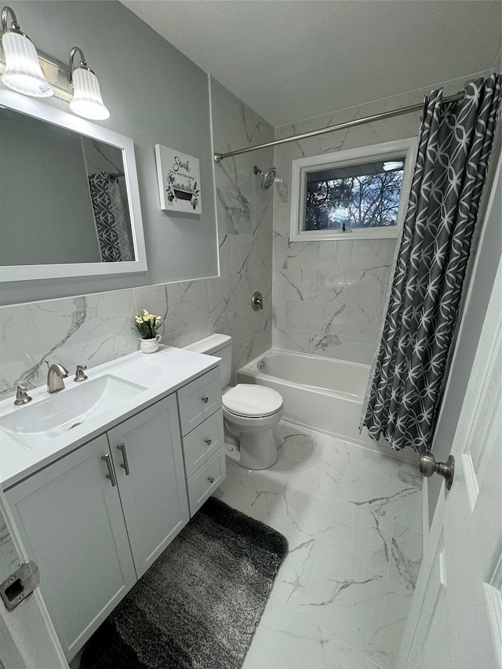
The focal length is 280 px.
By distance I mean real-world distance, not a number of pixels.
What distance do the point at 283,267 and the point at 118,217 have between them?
168 centimetres

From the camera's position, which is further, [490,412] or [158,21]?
[158,21]

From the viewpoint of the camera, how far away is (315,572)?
4.20ft

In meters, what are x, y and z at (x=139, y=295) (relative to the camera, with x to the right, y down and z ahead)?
(-0.61, -0.21, 1.50)

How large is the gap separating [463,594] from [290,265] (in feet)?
8.28

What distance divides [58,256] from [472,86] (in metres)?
1.99

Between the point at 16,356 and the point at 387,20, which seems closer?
the point at 16,356

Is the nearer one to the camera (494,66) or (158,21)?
(158,21)

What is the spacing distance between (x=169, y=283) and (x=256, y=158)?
1.42m

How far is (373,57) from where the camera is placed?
1.61m

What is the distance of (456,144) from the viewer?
131 cm

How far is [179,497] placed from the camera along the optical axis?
1255 millimetres

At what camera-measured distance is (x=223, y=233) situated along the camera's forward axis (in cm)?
206

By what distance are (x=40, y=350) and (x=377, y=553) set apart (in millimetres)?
1810

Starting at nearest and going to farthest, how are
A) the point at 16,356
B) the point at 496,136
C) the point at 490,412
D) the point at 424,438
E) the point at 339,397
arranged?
the point at 490,412 < the point at 16,356 < the point at 496,136 < the point at 424,438 < the point at 339,397

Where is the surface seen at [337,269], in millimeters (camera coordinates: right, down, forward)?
(779, -585, 2480)

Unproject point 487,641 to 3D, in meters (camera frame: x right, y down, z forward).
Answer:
(0.26, 0.34, 0.31)

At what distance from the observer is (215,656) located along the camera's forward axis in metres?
1.02

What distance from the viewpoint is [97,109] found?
1113 mm

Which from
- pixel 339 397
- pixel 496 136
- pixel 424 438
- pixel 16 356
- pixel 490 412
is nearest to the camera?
pixel 490 412

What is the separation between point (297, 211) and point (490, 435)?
249cm

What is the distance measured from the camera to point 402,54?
159 centimetres

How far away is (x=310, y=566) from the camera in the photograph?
51.2 inches
